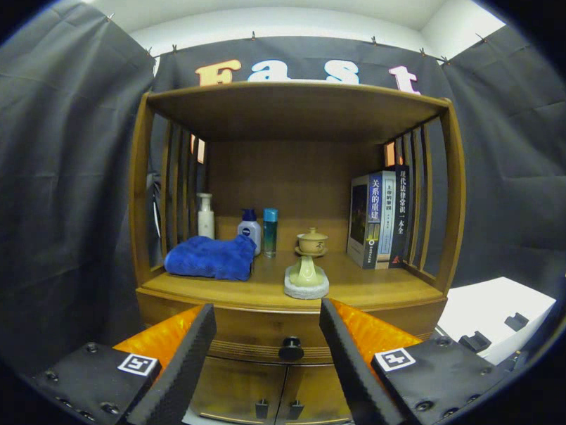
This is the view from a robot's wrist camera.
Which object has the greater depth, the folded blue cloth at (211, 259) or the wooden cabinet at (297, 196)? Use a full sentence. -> Of the two, the folded blue cloth at (211, 259) and the wooden cabinet at (297, 196), the farther is the wooden cabinet.
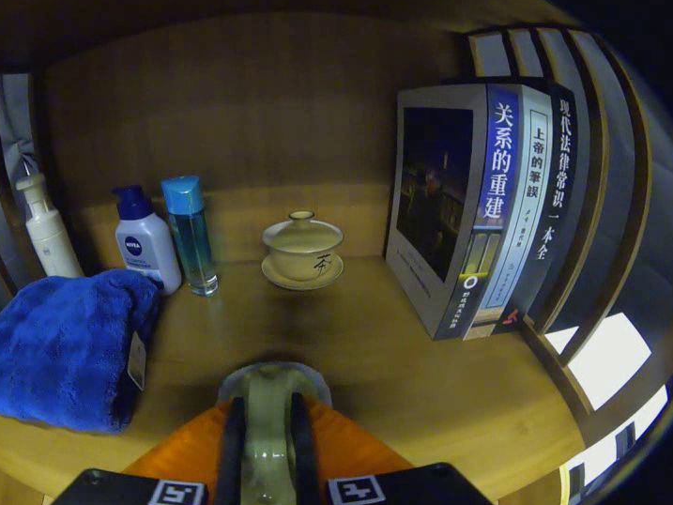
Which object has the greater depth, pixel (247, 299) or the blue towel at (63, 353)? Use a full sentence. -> Of the two, pixel (247, 299) and the blue towel at (63, 353), the farther is pixel (247, 299).
